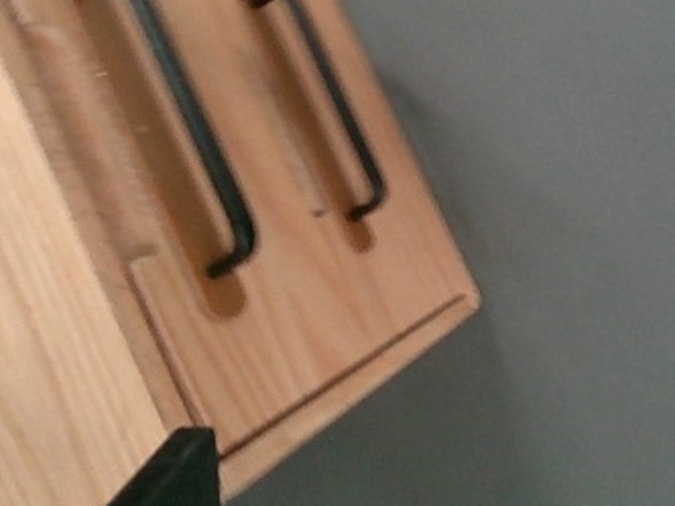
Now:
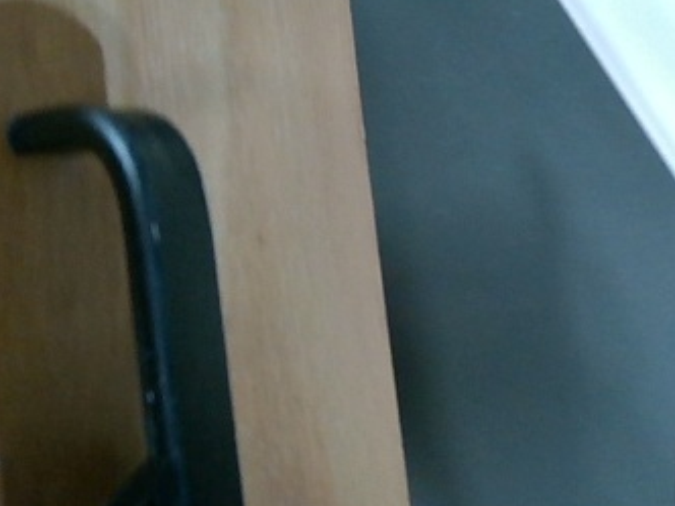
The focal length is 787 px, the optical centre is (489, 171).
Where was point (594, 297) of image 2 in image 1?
[560, 11]
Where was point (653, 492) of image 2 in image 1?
[635, 113]
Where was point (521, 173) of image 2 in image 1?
out of view
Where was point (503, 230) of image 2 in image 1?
out of view
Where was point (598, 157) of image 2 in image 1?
out of view
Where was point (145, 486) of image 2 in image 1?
on the gripper
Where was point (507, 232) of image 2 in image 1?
out of view
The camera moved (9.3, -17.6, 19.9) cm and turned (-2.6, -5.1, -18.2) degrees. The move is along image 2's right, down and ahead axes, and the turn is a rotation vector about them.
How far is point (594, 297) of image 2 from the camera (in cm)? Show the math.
Match in image 1: (560, 11)
Lens distortion: small
Without the rotation = (560, 11) rotated by (2.6, 5.1, 18.2) degrees = (685, 14)
Parallax in y = 14 - 297 = -283 px
Pixels from centre = 14 - 171 = -157 px
Depth = (focal length * move down - pixels from centre * move ahead) / parallax = (787 * (-17.6) - (-157) * 19.9) / (-283) = (-13851.2 - (-3124.3)) / (-283) = -10726.9 / (-283) = 37.9 cm
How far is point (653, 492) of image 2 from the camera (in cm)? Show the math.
Match in image 1: (635, 113)
Lens distortion: small
Without the rotation = (635, 113) rotated by (2.6, 5.1, 18.2) degrees = (725, 137)
Parallax in y = 137 - 492 = -355 px
Pixels from centre = 137 - 171 = -34 px
Depth = (focal length * move down - pixels from centre * move ahead) / parallax = (787 * (-17.6) - (-34) * 19.9) / (-355) = (-13851.2 - (-676.6)) / (-355) = -13174.6 / (-355) = 37.1 cm
